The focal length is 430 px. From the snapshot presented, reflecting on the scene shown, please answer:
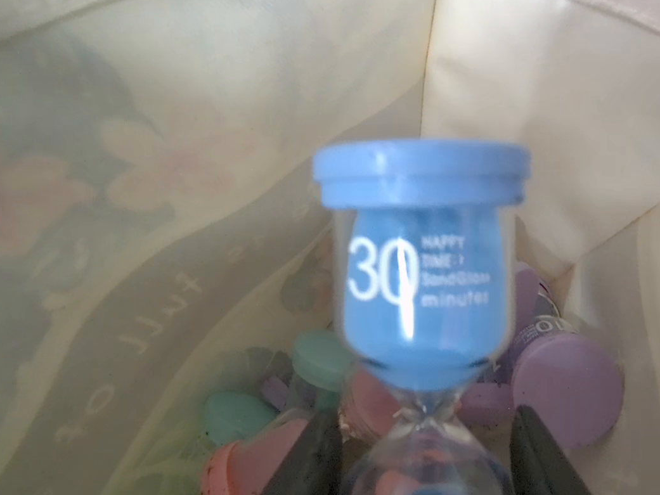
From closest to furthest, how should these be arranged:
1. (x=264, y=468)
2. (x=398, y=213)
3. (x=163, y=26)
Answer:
(x=398, y=213)
(x=163, y=26)
(x=264, y=468)

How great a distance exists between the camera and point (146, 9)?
101 mm

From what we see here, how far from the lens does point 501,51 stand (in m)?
0.13

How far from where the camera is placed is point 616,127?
4.56 inches

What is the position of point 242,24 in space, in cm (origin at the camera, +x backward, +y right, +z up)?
(-11.4, -2.2, 5.4)

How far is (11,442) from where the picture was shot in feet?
0.50

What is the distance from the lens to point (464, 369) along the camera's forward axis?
76mm

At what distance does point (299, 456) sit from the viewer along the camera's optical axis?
0.09 meters

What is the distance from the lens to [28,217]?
11.9cm

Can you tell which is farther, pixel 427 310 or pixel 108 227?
pixel 108 227

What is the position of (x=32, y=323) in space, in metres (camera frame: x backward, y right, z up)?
(-0.137, -0.076, -0.018)

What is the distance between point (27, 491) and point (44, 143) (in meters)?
0.11

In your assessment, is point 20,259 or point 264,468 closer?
point 20,259

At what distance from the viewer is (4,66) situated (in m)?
0.10

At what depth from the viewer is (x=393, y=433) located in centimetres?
8.7

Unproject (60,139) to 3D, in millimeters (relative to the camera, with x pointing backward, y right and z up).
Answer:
(-112, -59, 24)

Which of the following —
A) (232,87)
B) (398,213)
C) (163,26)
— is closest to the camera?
(398,213)

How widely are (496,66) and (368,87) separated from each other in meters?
0.05

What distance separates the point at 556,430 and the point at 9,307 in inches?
6.76

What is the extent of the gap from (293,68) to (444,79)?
0.233 feet
